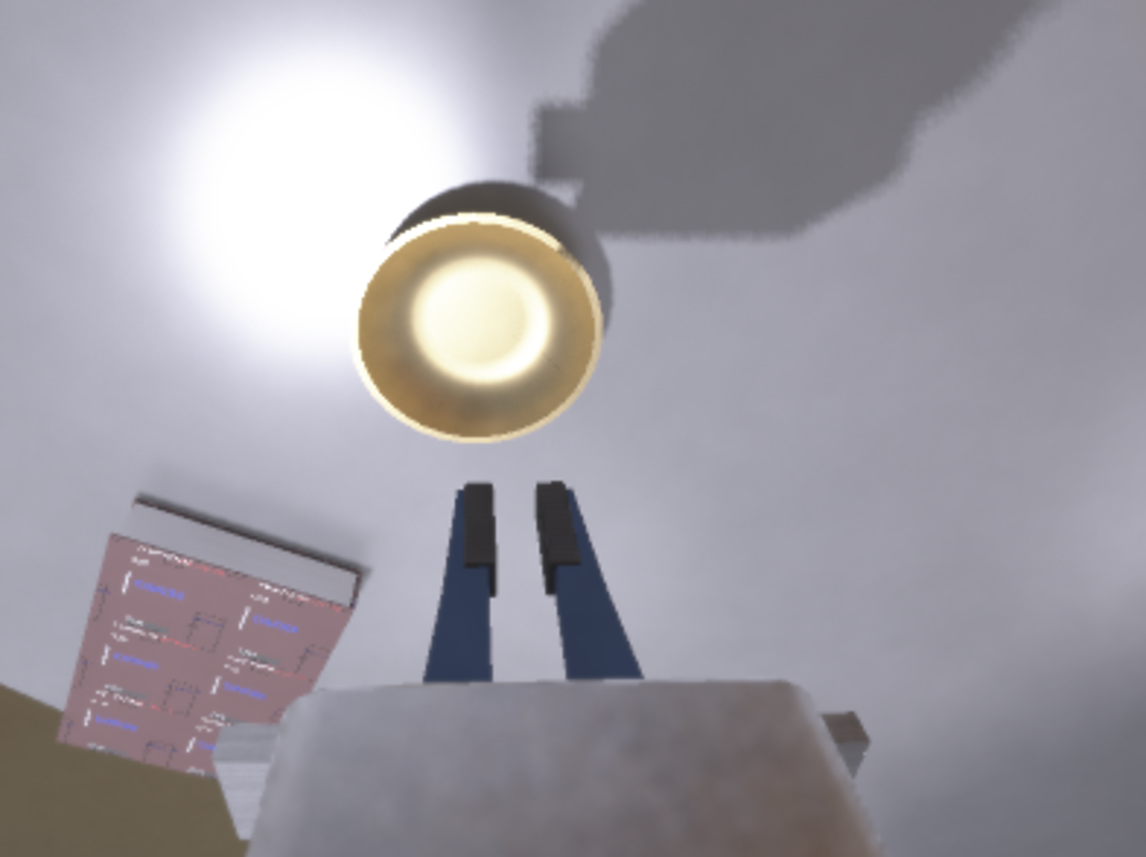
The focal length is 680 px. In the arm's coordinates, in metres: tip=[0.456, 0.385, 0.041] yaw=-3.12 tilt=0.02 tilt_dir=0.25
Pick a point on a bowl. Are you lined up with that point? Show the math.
Bowl: at (476, 327)
Where the gripper would land: (501, 300)
Error right in the picture ≈ -0.010 m
Error up in the picture ≈ -0.013 m
Picture right, in the arm's axes = (cos(yaw), sin(yaw)) = (cos(-3.12), sin(-3.12)) = (-1.000, -0.022)
Picture up, in the arm's axes = (-sin(yaw), cos(yaw)) = (0.022, -1.000)
Move = error right × picture right + error up × picture up = -0.010 × (-1.000, -0.022) + (-0.013) × (0.022, -1.000) = (0.010, 0.013) m
Goal = tip + move = (0.456, 0.385) + (0.010, 0.013) = (0.466, 0.398) m
Distance to move = √(0.010² + 0.013²) = 0.016 m
Lined up (within 0.02 m)? 0.016 < 0.02, so yes
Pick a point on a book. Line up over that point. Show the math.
Book: at (199, 636)
Where the gripper would land: (501, 300)
Error right in the picture ≈ -0.152 m
Error up in the picture ≈ -0.175 m
Picture right, in the arm's axes = (cos(yaw), sin(yaw)) = (cos(-3.12), sin(-3.12)) = (-1.000, -0.022)
Picture up, in the arm's axes = (-sin(yaw), cos(yaw)) = (0.022, -1.000)
Move = error right × picture right + error up × picture up = -0.152 × (-1.000, -0.022) + (-0.175) × (0.022, -1.000) = (0.148, 0.178) m
Goal = tip + move = (0.456, 0.385) + (0.148, 0.178) = (0.604, 0.563) m
Distance to move = √(0.148² + 0.178²) = 0.231 m
Already lined up (within 0.02 m)? 0.231 ≥ 0.02, so no
